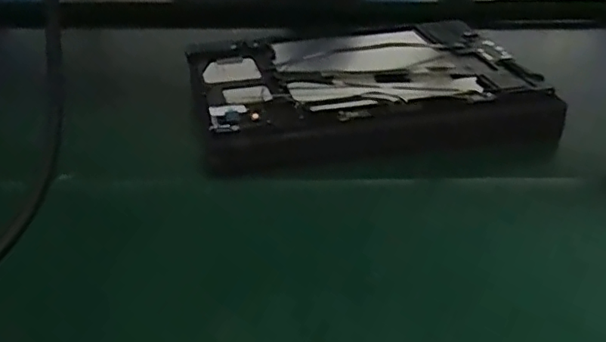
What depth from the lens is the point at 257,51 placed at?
0.463 metres

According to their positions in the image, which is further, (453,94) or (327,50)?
(327,50)

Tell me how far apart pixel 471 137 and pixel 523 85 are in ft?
0.216

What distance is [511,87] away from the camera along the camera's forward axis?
0.407 m

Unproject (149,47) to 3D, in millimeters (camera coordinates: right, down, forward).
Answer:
(-135, -109, 515)

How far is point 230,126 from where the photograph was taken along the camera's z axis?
14.13 inches

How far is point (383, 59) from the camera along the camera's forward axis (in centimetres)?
46.5

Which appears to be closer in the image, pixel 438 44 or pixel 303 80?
pixel 303 80

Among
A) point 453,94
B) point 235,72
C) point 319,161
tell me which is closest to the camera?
point 319,161

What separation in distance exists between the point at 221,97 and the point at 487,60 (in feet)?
0.669

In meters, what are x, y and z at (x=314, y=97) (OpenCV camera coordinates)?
(0.008, -0.050, 0.401)

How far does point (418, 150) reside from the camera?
0.375 meters

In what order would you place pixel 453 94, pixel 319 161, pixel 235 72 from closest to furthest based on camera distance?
pixel 319 161 < pixel 453 94 < pixel 235 72

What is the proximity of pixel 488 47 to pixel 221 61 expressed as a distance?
20.9 centimetres

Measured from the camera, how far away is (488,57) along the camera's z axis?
447 mm

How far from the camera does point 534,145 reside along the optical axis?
395 mm

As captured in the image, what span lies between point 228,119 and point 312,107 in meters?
0.058

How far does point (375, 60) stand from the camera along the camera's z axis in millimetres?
462

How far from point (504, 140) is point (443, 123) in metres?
0.045

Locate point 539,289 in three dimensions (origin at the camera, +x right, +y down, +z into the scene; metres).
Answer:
(0.113, 0.057, 0.281)

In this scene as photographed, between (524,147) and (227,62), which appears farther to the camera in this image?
(227,62)

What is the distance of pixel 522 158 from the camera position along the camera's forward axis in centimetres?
39.4

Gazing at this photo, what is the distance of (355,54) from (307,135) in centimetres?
13.0
